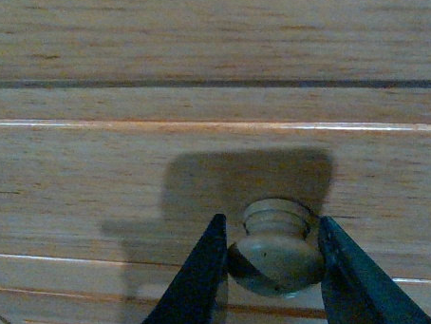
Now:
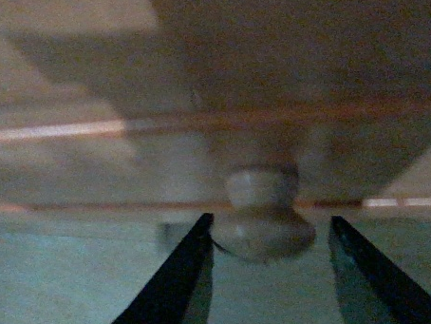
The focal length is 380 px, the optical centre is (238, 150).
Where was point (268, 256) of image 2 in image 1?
moved
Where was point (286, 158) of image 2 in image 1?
moved
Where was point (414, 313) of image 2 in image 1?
on the gripper
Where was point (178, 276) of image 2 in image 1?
on the gripper
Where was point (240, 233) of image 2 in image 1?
moved
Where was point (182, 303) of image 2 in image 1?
on the gripper
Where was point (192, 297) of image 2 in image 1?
on the gripper
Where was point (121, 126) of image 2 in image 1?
moved
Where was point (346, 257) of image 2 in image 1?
on the gripper
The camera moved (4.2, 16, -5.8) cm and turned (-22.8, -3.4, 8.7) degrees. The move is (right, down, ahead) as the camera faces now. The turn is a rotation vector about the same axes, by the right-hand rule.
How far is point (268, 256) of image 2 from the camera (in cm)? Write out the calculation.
In image 1: it moved, so can't triangulate
Estimated depth ≈ 8.7 cm
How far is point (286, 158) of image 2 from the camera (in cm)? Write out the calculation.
In image 1: it moved, so can't triangulate
Estimated depth ≈ 8.5 cm
